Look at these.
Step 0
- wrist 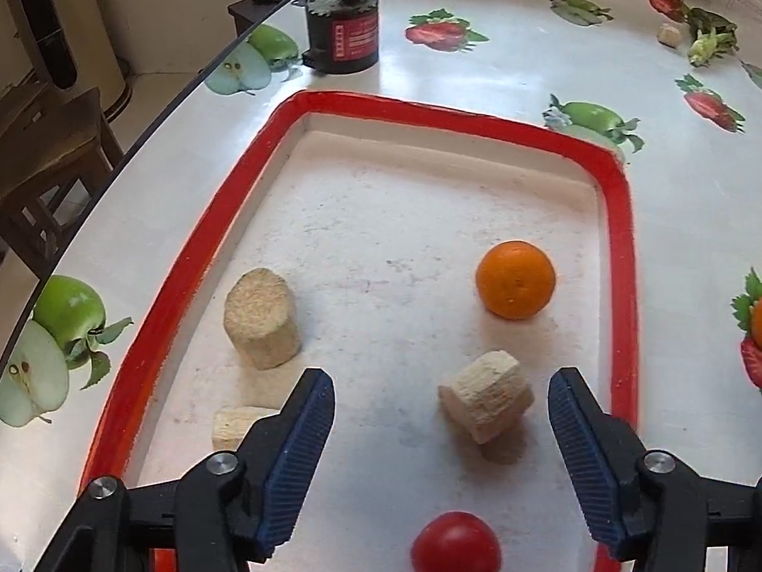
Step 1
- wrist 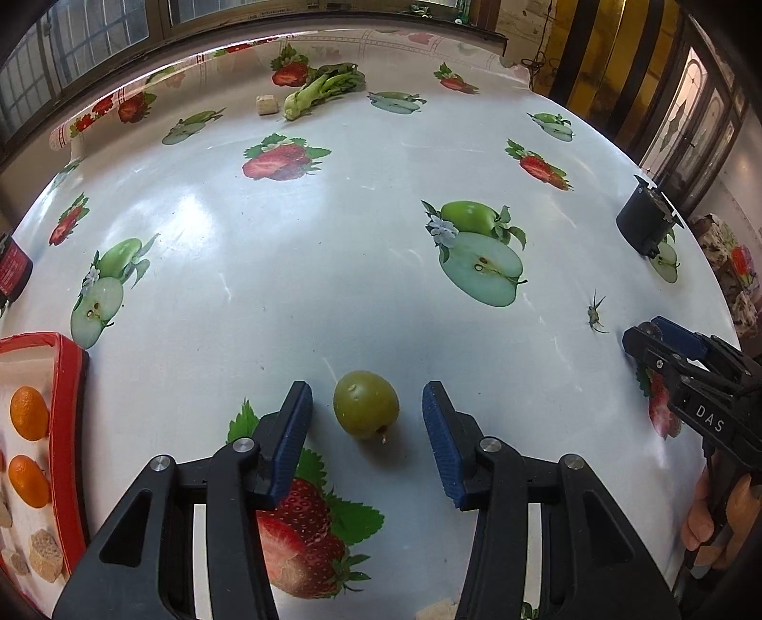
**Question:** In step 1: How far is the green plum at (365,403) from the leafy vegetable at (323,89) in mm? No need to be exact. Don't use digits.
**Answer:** Three hundred forty-five millimetres.

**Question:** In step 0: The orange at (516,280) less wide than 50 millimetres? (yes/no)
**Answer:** Yes.

